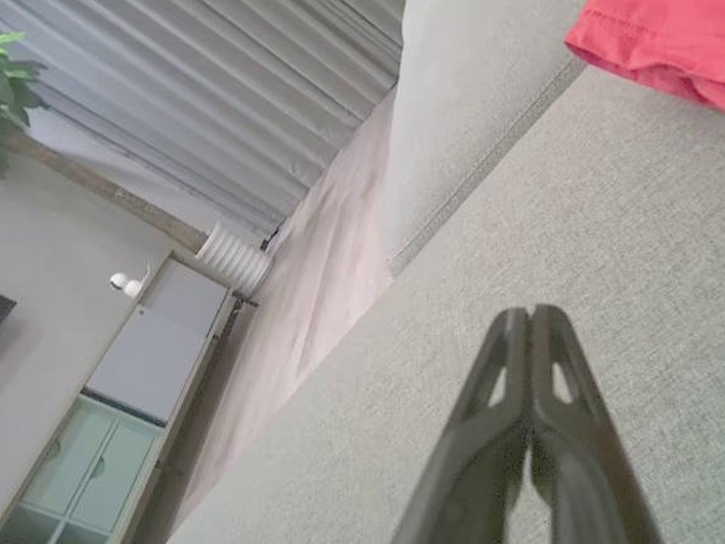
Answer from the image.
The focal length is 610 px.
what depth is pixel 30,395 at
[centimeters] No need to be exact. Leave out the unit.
276
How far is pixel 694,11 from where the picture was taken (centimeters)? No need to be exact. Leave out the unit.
20
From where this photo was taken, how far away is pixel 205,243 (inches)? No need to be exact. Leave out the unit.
148
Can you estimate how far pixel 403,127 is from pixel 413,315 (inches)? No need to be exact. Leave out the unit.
20
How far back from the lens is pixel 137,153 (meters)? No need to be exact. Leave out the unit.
4.26
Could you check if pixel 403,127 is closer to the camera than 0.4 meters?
No
